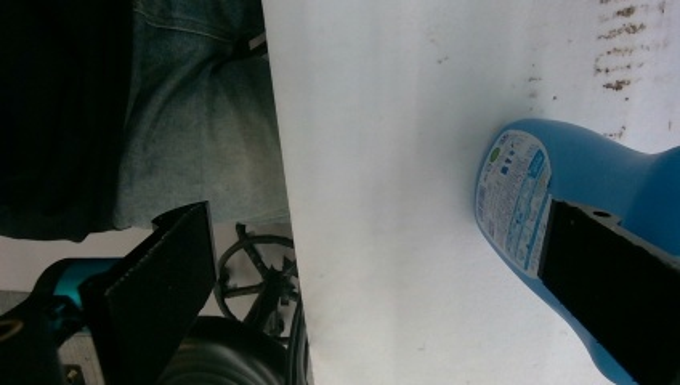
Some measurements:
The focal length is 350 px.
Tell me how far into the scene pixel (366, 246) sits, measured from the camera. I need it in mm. 286 mm
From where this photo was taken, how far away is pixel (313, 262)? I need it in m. 0.294 m
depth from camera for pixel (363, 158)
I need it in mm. 269 mm
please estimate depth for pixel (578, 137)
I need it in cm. 17.6 cm
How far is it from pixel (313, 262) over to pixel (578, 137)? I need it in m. 0.205 m
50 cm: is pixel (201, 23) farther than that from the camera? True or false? False
